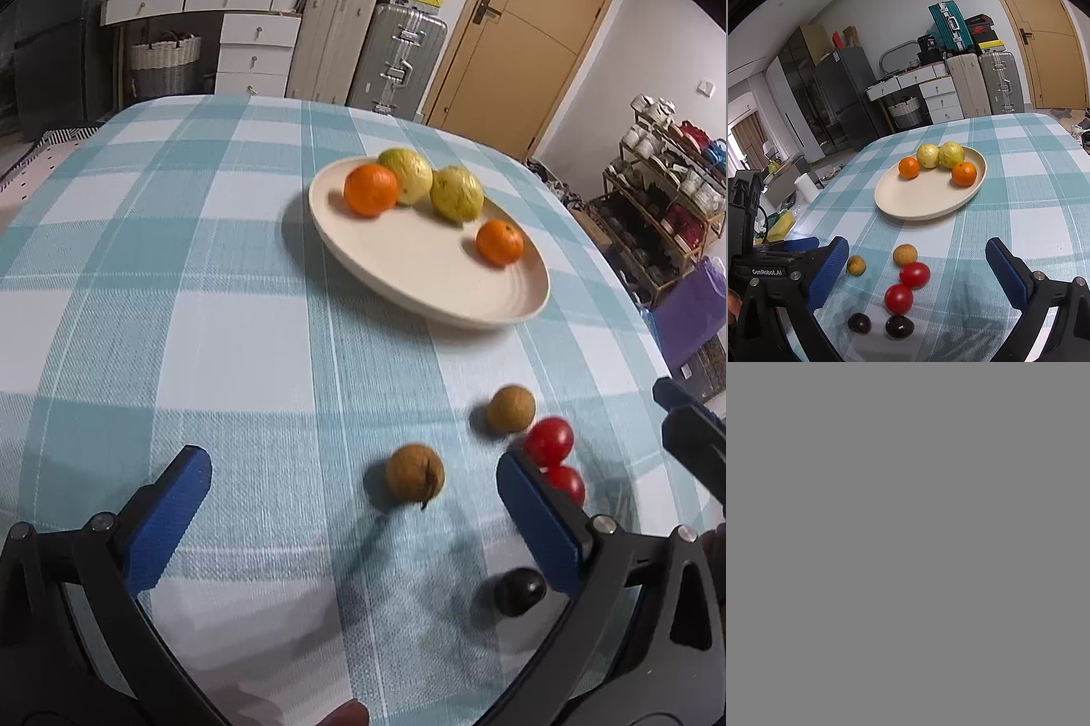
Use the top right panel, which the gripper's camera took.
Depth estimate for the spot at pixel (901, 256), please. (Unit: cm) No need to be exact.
17 cm
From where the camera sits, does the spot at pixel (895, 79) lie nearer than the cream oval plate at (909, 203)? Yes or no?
no
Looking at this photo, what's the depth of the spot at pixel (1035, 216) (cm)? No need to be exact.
17 cm
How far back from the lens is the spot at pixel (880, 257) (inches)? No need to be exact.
8 in
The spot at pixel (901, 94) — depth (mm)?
2071 mm
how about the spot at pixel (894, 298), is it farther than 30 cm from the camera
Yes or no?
no
